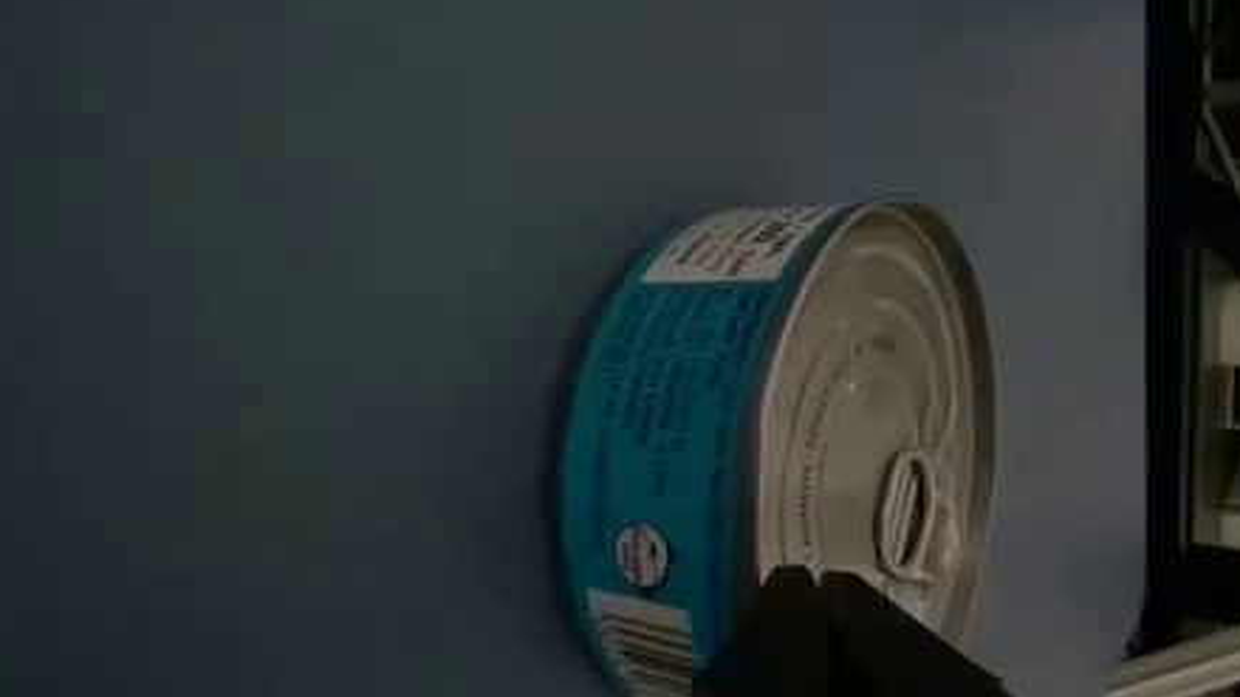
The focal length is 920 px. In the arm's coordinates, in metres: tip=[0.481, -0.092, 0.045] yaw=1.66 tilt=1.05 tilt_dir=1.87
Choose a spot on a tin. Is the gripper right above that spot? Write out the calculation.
Tin: at (781, 441)
Going straight down, the gripper lands at: (667, 579)
Error right in the image ≈ 0.007 m
Error up in the image ≈ 0.019 m
Image right, in the arm's axes = (cos(yaw), sin(yaw)) = (cos(1.66), sin(1.66)) = (-0.089, 0.996)
Image up, in the arm's axes = (-sin(yaw), cos(yaw)) = (-0.996, -0.089)
Move = error right · image right + error up · image up = 0.007 · (-0.089, 0.996) + 0.019 · (-0.996, -0.089) = (-0.020, 0.005) m
New position = tip + move = (0.481, -0.092) + (-0.020, 0.005) = (0.461, -0.087) m
Distance to move = √((-0.020)² + 0.005²) = 0.021 m
Lined up (within 0.02 m)? 0.021 ≥ 0.02, so no
